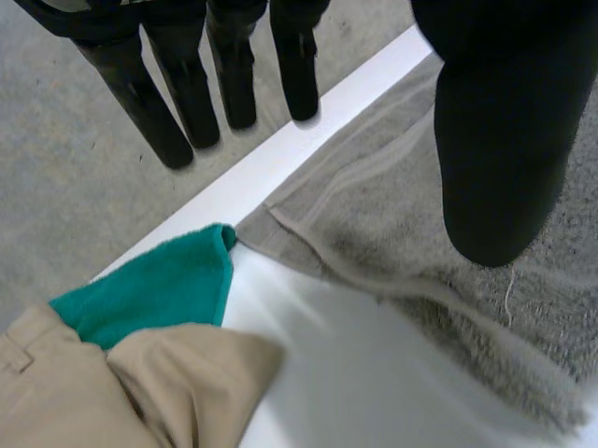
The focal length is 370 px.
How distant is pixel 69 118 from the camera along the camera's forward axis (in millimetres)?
508

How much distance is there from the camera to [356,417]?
0.543ft

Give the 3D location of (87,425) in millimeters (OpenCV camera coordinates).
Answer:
(-110, 103, 188)

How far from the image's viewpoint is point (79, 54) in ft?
1.62

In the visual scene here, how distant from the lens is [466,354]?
160mm

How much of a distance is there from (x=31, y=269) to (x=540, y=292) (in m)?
0.63

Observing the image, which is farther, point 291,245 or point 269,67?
point 269,67

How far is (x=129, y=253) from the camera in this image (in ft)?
1.88

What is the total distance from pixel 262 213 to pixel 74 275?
1.201ft

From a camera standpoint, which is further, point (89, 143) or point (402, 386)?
point (89, 143)

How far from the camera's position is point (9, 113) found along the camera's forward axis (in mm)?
479

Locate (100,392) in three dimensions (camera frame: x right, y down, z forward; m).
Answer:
(-0.115, 0.096, 0.210)

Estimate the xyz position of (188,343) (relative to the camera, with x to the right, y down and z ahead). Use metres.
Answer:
(-0.069, 0.072, 0.228)

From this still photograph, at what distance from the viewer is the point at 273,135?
638 millimetres

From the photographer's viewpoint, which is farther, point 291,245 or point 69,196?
point 69,196

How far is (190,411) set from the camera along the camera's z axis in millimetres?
198

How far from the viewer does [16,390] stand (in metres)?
0.29

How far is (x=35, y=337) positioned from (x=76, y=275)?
0.841 feet

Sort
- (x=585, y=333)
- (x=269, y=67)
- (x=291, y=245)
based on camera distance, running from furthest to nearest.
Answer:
(x=269, y=67)
(x=291, y=245)
(x=585, y=333)

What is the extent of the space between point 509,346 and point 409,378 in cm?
4.4

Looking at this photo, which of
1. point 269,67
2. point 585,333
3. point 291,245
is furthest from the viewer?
point 269,67

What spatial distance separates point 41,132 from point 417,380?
0.56 m

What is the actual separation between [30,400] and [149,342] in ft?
0.34
